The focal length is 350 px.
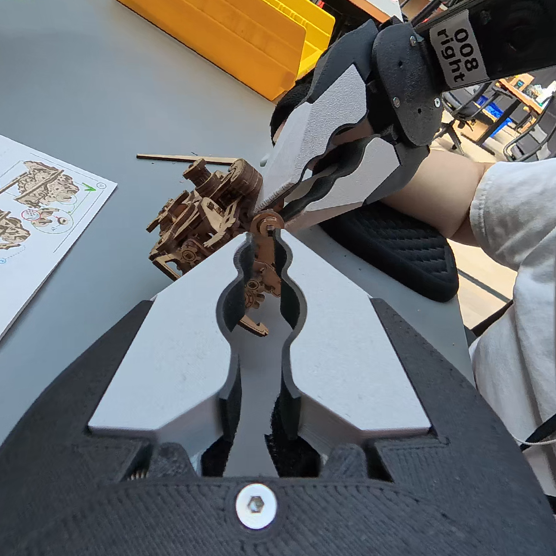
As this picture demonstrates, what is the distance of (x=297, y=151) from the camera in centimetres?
16.8

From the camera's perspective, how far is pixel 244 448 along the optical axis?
18.7cm

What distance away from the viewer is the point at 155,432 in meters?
0.064

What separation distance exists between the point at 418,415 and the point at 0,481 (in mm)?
74

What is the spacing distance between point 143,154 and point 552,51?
27.7 cm

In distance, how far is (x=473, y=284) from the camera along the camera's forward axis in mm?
2089

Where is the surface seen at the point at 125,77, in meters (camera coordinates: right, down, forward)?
(-0.162, -0.214, 0.353)

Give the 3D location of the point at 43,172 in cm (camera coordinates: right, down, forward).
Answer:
(-16.2, -7.3, 23.0)

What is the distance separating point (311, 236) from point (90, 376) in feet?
0.913

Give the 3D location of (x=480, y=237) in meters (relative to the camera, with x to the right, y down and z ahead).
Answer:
(0.241, -0.050, 0.420)

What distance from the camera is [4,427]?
0.475ft

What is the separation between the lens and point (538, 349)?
0.938 feet

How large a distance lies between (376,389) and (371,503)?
2.4 centimetres

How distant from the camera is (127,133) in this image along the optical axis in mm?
299

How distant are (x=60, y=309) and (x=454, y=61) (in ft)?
0.873

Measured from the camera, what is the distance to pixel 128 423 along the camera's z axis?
65 millimetres

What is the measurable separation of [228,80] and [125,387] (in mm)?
498

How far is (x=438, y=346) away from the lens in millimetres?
322
